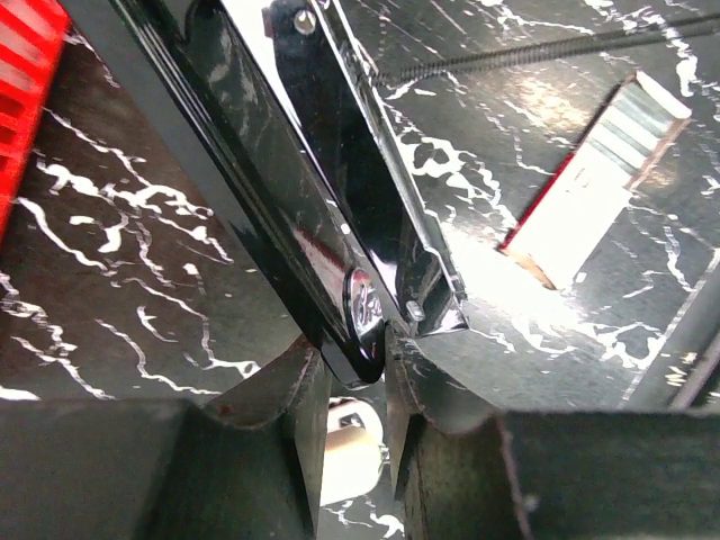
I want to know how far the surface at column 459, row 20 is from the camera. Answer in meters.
~0.249 meters
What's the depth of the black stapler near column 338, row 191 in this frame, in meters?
~0.108 meters
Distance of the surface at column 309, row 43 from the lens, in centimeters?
~9.1 centimeters
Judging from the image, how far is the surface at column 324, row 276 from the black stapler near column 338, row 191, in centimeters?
~2.1 centimeters
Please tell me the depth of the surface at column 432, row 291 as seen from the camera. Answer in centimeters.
~13.6 centimeters
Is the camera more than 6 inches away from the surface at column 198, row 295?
yes
